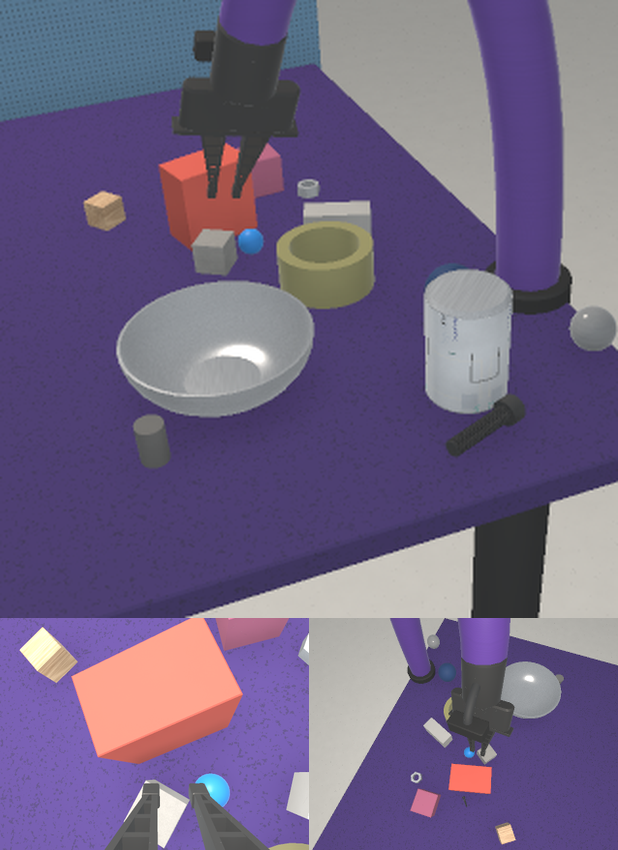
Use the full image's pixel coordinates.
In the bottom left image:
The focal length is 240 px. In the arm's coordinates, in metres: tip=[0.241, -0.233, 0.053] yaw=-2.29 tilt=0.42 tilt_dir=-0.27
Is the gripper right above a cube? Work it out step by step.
Cube: pixel (166, 811)
Spot straight below the gripper: (184, 785)
Error right in the image ~ -0.011 m
Error up in the image ~ -0.018 m
Image right, in the arm's axes = (cos(yaw), sin(yaw)) = (cos(-2.29), sin(-2.29)) = (-0.659, -0.752)
Image up, in the arm's axes = (-sin(yaw), cos(yaw)) = (0.752, -0.659)
Move = error right * image right + error up * image up = -0.011 * (-0.659, -0.752) + (-0.018) * (0.752, -0.659) = (-0.006, 0.020) m
Goal = tip + move = (0.241, -0.233) + (-0.006, 0.020) = (0.235, -0.213) m
Length of the move = sqrt((-0.006)**2 + 0.020**2) = 0.021 m
Lined up (within 0.02 m)? 0.021 >= 0.02, so no
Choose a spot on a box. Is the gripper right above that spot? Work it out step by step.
Box: pixel (158, 694)
Spot straight below the gripper: (184, 785)
Error right in the image ~ -0.005 m
Error up in the image ~ 0.056 m
Image right, in the arm's axes = (cos(yaw), sin(yaw)) = (cos(-2.29), sin(-2.29)) = (-0.659, -0.752)
Image up, in the arm's axes = (-sin(yaw), cos(yaw)) = (0.752, -0.659)
Move = error right * image right + error up * image up = -0.005 * (-0.659, -0.752) + 0.056 * (0.752, -0.659) = (0.045, -0.033) m
Goal = tip + move = (0.241, -0.233) + (0.045, -0.033) = (0.286, -0.266) m
Length of the move = sqrt(0.045**2 + (-0.033)**2) = 0.056 m
Lined up (within 0.02 m)? 0.056 >= 0.02, so no
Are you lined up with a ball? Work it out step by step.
Ball: pixel (216, 788)
Spot straight below the gripper: (184, 785)
Error right in the image ~ 0.028 m
Error up in the image ~ -0.001 m
Image right, in the arm's axes = (cos(yaw), sin(yaw)) = (cos(-2.29), sin(-2.29)) = (-0.659, -0.752)
Image up, in the arm's axes = (-sin(yaw), cos(yaw)) = (0.752, -0.659)
Move = error right * image right + error up * image up = 0.028 * (-0.659, -0.752) + (-0.001) * (0.752, -0.659) = (-0.019, -0.020) m
Goal = tip + move = (0.241, -0.233) + (-0.019, -0.020) = (0.222, -0.253) m
Length of the move = sqrt((-0.019)**2 + (-0.020)**2) = 0.028 m
Lined up (within 0.02 m)? 0.028 >= 0.02, so no
